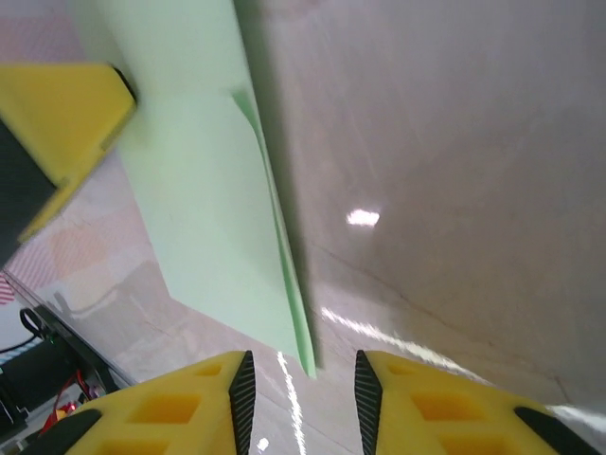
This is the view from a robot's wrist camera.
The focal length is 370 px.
Can you tell how far the surface at (407, 190) is from the camera?
Approximately 8 centimeters.
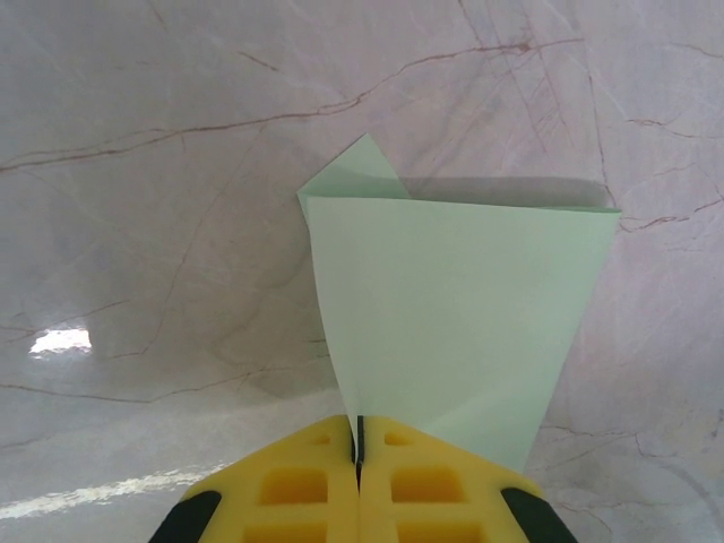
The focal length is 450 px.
Can you tell how far the surface at (105, 356) is from the camera?
Approximately 9 centimeters.
